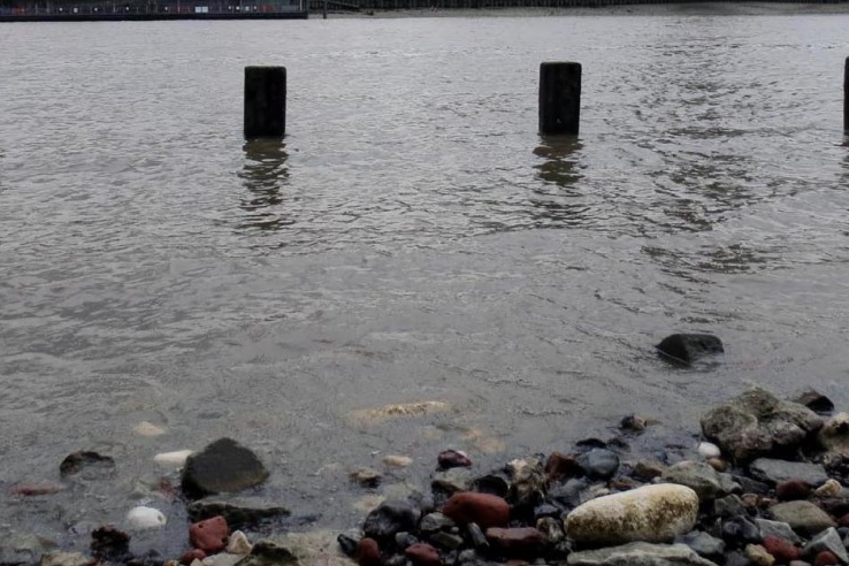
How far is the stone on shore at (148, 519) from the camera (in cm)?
483.6
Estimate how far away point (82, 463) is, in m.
5.410
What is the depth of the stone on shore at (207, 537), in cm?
463.3
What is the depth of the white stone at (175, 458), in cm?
548.8
